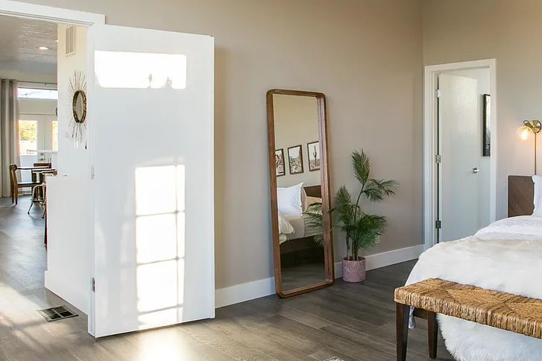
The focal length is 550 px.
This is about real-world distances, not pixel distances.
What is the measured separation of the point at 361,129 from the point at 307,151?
0.77 meters

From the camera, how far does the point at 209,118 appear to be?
4195 millimetres

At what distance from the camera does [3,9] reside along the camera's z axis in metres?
3.66

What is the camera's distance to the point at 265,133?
15.8 ft

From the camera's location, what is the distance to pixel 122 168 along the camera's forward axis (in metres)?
3.94

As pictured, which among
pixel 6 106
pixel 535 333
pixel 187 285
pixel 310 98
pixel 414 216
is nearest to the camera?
pixel 535 333

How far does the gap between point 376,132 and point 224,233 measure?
1.97 meters

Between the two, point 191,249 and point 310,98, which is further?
point 310,98

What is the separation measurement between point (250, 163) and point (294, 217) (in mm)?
657

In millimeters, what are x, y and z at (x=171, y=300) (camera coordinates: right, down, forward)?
(-665, 831, 4158)

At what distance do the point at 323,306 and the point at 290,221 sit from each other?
2.82 feet

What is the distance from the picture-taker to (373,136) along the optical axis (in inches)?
220

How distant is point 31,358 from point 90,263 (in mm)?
746

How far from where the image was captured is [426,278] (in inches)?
129

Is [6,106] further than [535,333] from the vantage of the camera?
Yes

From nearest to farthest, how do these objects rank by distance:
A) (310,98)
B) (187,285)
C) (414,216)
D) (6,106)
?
(187,285) → (310,98) → (414,216) → (6,106)

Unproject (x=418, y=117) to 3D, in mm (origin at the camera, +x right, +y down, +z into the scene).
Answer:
(1655, -702, 5967)

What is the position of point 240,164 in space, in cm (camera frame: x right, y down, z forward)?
(-23, -14, 471)

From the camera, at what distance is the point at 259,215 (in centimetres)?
483

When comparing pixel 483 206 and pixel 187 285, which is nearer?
pixel 187 285

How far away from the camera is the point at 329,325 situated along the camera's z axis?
13.1 feet

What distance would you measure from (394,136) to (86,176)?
9.83 ft

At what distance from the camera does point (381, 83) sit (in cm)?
563
